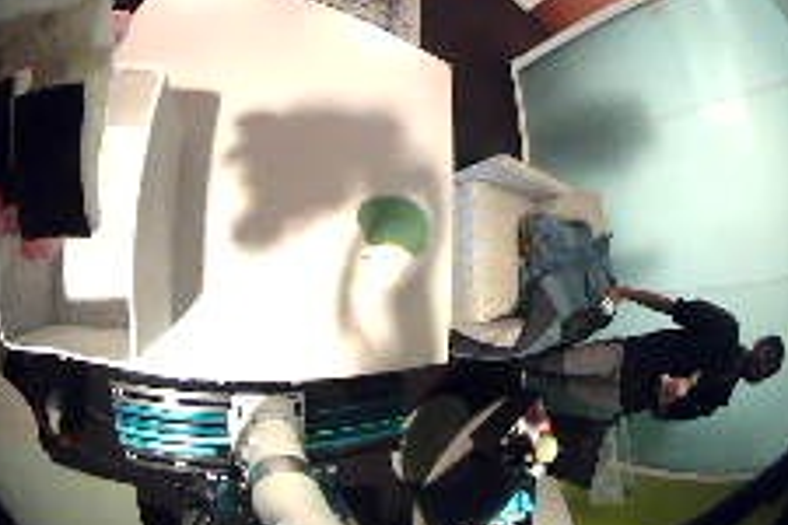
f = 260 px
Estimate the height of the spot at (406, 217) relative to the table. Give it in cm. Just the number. 8.9
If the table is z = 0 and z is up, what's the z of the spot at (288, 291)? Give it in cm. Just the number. 0.0
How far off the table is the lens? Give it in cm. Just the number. 45.0
